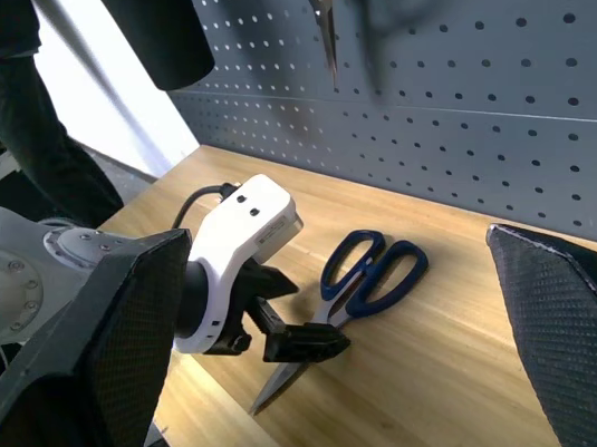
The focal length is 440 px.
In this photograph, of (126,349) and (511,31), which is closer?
(126,349)

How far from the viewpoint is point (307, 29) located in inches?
14.41

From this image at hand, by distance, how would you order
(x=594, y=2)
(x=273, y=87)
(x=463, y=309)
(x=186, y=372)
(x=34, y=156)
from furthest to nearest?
(x=34, y=156)
(x=273, y=87)
(x=186, y=372)
(x=463, y=309)
(x=594, y=2)

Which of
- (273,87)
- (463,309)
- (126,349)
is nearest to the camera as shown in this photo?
(126,349)

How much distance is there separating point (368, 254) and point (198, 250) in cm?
15.7

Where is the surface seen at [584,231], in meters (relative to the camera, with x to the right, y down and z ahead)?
(0.210, 0.006, 0.319)

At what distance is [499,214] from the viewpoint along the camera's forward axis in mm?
368

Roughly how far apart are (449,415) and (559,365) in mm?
221

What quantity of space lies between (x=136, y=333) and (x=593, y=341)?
0.240 feet

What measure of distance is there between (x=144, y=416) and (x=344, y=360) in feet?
0.885

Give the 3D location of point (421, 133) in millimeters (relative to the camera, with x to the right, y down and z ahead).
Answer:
(103, -76, 365)

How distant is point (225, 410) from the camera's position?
1.136 feet

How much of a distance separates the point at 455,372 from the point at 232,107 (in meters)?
0.438

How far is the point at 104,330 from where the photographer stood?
6.5 centimetres

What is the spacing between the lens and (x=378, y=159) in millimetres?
432

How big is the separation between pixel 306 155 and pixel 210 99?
18.9 centimetres

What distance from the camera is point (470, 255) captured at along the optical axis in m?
0.346

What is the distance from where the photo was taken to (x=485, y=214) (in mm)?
377

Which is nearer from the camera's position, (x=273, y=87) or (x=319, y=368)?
(x=319, y=368)

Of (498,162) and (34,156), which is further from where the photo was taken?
(34,156)

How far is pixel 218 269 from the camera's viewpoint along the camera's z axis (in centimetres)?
27.5

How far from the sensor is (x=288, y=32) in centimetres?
38.9

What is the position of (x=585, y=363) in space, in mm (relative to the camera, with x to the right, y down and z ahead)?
(46, 23, 70)
